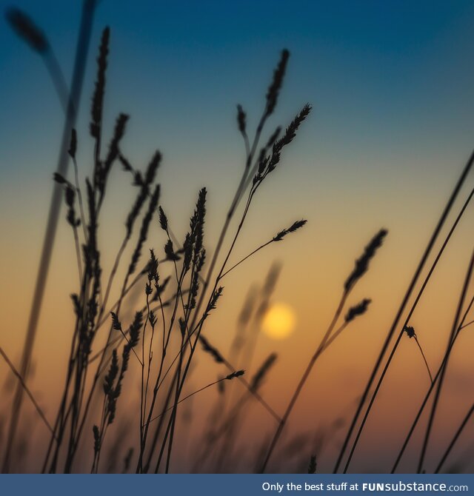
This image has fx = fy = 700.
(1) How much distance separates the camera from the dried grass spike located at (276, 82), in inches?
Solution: About 15.2 inches from the camera.
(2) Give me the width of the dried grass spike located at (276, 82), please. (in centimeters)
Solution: Close to 0.6 centimeters.
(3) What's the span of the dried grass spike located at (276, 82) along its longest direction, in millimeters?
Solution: I'd guess 38 millimeters.
